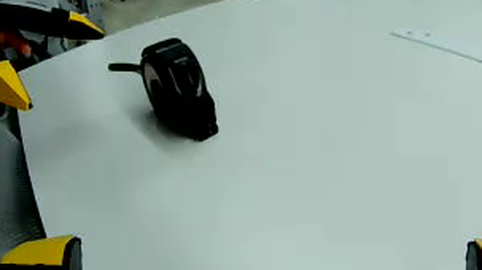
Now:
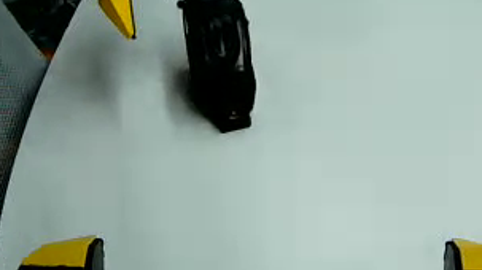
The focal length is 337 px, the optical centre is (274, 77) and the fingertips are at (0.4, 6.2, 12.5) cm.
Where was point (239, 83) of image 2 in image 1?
[202, 104]
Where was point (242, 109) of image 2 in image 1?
[211, 122]
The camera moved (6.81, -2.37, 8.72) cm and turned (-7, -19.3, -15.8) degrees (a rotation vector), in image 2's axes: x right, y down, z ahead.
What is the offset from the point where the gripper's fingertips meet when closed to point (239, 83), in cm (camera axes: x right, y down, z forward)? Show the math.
Same point in image 1: (202, 104)
Lens distortion: small
Corrected for the turn = (202, 104) rotated by (7, 19.3, 15.8) degrees = (317, 58)
Disparity in x = 317 − 239 = 78 px
Pixels from centre = 317 − 274 = 43 px
Depth = (focal length × move right − pixels from centre × move ahead) / disparity = (337 × 6.81 − 43 × 8.72) / 78 = (2294.97 − 374.96) / 78 = 1920.01 / 78 = 24.6 cm
Right of the camera = (x − centre x) × depth / focal length = (239 − 274) × 24.6 / 337 = -2.6 cm
Down from the camera = (y − centre y) × depth / focal length = (83 − 77) × 24.6 / 337 = 0.4 cm
Offset = (right, down, depth) − fingertips = (-2.6, 0.4, 24.6) − (0.4, 6.2, 12.5) = (-3.0, -5.8, 12.1) cm
Between the fingers? no
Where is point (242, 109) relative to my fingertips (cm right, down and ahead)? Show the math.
Same point in image 1: (211, 122)
Lens distortion: small
Corrected for the turn = (211, 122) rotated by (7, 19.3, 15.8) degrees = (320, 78)
Disparity in x = 320 − 242 = 78 px
Pixels from centre = 320 − 274 = 46 px
Depth = (focal length × move right − pixels from centre × move ahead) / disparity = (337 × 6.81 − 46 × 8.72) / 78 = (2294.97 − 401.12) / 78 = 1893.85 / 78 = 24.3 cm
Right of the camera = (x − centre x) × depth / focal length = (242 − 274) × 24.3 / 337 = -2.3 cm
Down from the camera = (y − centre y) × depth / focal length = (109 − 77) × 24.3 / 337 = 2.3 cm
Offset = (right, down, depth) − fingertips = (-2.3, 2.3, 24.3) − (0.4, 6.2, 12.5) = (-2.7, -3.9, 11.8) cm
Between the fingers? no
